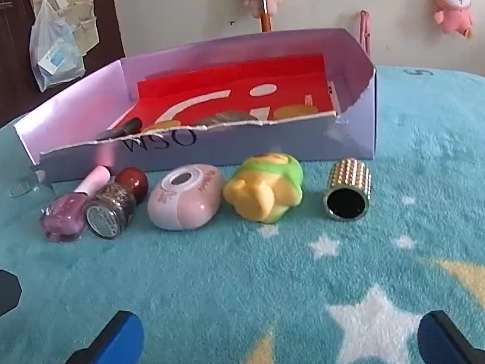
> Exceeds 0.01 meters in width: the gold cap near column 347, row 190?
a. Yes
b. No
a
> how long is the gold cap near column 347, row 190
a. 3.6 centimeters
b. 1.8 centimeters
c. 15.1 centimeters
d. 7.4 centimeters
a
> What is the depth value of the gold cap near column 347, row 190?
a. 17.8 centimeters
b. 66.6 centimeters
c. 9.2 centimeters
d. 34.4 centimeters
a
